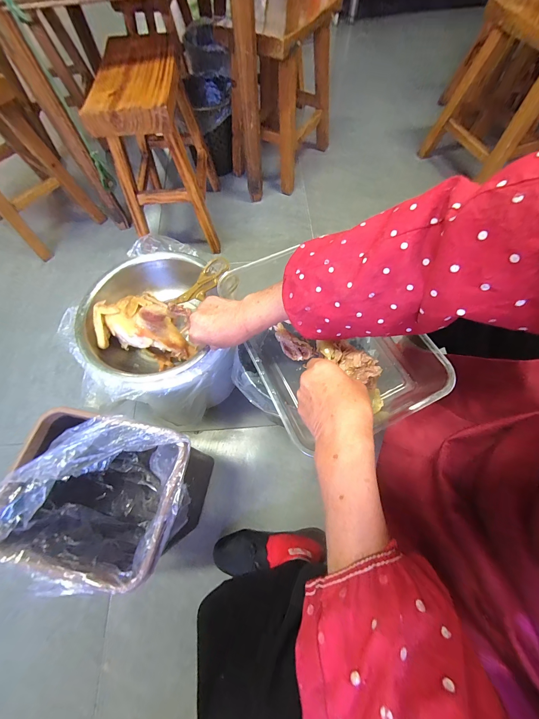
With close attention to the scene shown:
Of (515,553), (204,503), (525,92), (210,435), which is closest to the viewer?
(515,553)

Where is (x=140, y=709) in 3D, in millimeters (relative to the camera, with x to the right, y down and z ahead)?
(-259, 701, 535)

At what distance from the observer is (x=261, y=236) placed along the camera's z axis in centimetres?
101.2

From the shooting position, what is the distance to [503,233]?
18.3cm

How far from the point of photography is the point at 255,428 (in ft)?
2.45

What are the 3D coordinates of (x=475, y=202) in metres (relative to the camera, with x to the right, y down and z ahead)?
(0.150, -0.114, 0.194)

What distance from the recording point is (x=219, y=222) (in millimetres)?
1008

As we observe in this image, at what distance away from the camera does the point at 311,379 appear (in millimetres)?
294

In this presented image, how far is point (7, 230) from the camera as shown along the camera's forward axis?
40.39 inches

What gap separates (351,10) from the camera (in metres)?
1.58

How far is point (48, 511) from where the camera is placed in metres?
0.43

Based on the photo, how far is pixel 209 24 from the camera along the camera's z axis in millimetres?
987

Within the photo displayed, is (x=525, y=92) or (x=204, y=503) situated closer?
(x=204, y=503)

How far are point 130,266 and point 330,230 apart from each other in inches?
30.19

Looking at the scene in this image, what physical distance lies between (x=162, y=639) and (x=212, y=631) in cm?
43.8

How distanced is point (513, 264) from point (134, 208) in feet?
3.13

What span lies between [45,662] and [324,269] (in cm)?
98.8

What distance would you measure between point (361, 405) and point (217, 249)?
879mm

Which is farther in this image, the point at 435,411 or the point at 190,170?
the point at 190,170

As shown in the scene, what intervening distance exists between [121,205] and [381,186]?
39.99 inches

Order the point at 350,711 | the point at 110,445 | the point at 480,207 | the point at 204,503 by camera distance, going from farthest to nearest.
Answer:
the point at 204,503, the point at 110,445, the point at 480,207, the point at 350,711

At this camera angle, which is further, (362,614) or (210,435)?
(210,435)

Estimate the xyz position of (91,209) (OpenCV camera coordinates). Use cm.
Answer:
(-66.6, -56.1, 99.7)
